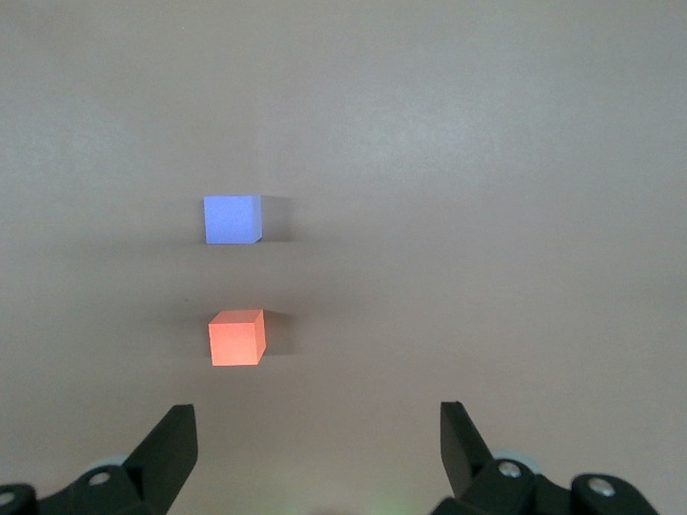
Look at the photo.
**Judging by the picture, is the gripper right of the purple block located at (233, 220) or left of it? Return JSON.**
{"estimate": "right"}

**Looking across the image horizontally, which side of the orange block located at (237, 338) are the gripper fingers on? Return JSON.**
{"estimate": "right"}

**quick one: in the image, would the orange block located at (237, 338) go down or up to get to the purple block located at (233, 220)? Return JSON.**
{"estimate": "up"}

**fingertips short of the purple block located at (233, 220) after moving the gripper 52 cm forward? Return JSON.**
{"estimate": false}

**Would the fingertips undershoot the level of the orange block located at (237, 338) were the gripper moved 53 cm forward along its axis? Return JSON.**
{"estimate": false}

